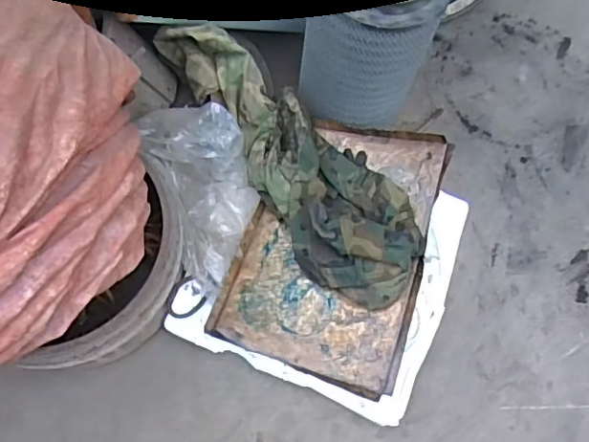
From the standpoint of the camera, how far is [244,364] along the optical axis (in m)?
1.229

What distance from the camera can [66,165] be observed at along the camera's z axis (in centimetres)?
72.9

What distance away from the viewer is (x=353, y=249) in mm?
1081

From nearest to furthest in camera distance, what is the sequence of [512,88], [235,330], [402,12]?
1. [402,12]
2. [235,330]
3. [512,88]

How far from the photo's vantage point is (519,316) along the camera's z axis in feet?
4.258

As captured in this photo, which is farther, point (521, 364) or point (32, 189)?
point (521, 364)

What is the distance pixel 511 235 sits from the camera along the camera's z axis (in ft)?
4.530

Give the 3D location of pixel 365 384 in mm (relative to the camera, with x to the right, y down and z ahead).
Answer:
(137, 313, 1099)

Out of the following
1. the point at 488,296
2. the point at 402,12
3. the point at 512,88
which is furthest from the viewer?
the point at 512,88

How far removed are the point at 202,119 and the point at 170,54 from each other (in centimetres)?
19.6

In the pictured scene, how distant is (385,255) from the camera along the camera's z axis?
108.3 centimetres

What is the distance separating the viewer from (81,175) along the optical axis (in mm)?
772

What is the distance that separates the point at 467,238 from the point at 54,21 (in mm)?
991

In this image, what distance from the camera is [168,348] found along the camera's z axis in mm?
1222

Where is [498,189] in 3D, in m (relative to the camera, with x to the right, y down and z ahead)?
(0.508, -0.077, 1.425)

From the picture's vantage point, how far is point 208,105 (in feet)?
4.212

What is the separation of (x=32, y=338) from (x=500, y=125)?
1.215m

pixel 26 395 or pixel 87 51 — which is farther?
pixel 26 395

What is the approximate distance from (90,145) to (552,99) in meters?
1.255

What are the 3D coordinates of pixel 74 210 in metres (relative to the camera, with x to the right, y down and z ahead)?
(-0.287, -0.013, 0.746)

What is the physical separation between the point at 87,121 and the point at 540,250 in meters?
1.075

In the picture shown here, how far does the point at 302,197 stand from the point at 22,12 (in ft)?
1.996

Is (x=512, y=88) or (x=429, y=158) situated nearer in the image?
(x=429, y=158)
